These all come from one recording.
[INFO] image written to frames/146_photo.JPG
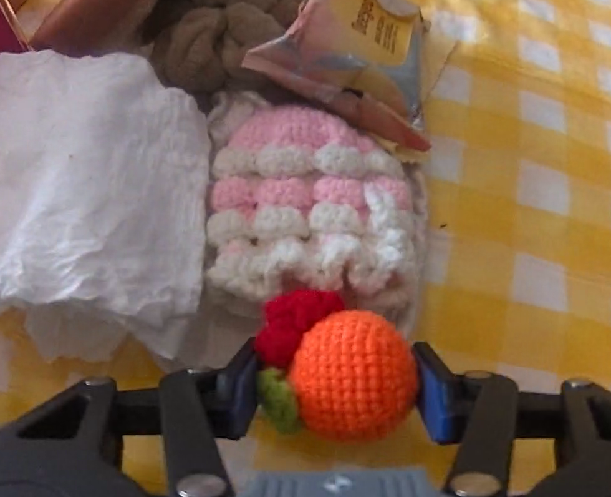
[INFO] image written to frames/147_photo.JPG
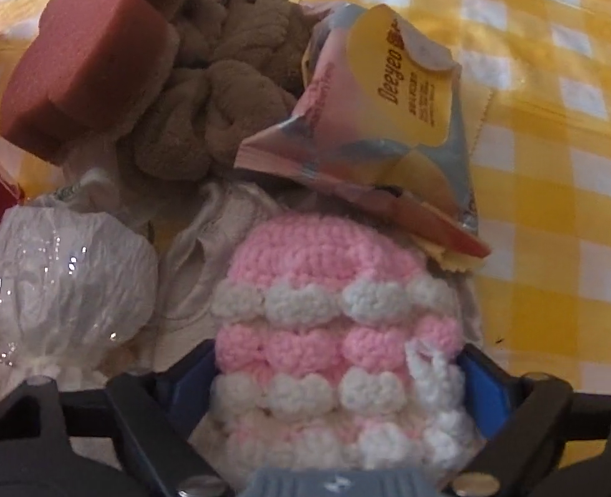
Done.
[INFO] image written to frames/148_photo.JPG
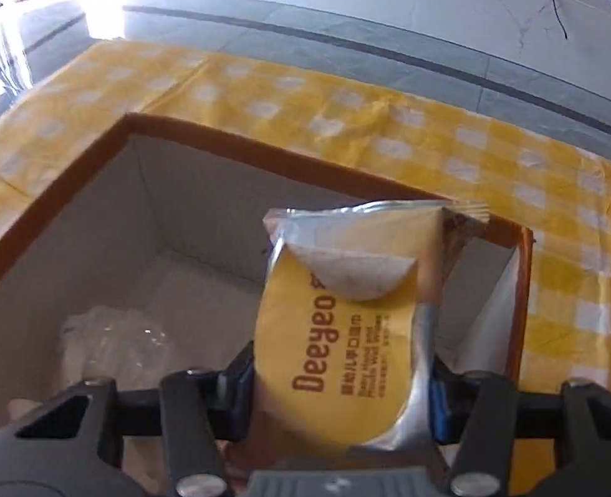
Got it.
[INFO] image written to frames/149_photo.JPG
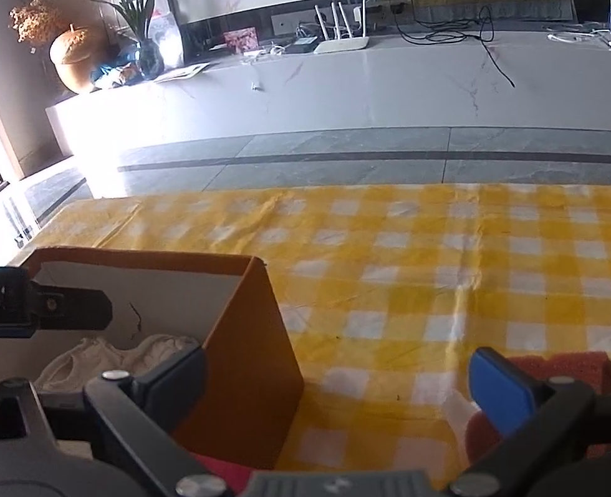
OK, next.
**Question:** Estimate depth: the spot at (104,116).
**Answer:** Roughly 2044 mm.

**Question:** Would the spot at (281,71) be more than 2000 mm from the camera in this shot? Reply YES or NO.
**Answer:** NO.

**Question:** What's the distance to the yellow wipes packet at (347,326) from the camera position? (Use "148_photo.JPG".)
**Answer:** Maybe 114 mm.

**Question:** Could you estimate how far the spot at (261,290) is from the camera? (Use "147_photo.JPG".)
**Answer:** Somewhere near 124 mm.

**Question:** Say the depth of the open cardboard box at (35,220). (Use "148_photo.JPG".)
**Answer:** Estimated at 186 mm.

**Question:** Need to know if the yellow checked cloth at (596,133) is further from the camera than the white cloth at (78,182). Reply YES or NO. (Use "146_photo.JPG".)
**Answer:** YES.

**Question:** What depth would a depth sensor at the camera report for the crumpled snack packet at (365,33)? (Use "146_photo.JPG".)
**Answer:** 208 mm, roughly.

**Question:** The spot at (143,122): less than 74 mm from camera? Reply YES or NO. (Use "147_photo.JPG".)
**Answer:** NO.

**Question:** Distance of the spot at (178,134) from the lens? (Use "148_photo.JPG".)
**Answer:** Maybe 226 mm.

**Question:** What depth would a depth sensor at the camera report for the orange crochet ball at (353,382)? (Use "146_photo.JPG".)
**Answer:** I'd say 110 mm.

